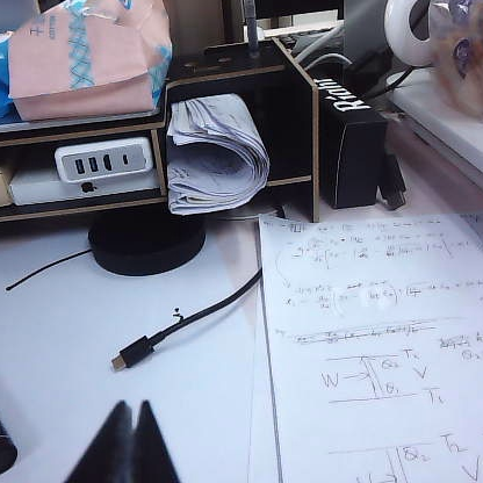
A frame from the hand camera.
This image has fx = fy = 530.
If the gripper's lateral error is its position minus the charger at pixel (106, 160)'s, with rightward positive in the camera view, is that error negative or positive? positive
Moving the charger at pixel (106, 160) the least distance sideways to touch a side border, which border, right or left, would it touch? left
If a waterline drawn on the image rose steadily from its bottom edge, which of the pink pack at pixel (87, 55) or the charger at pixel (106, 160) would it reach last? the pink pack
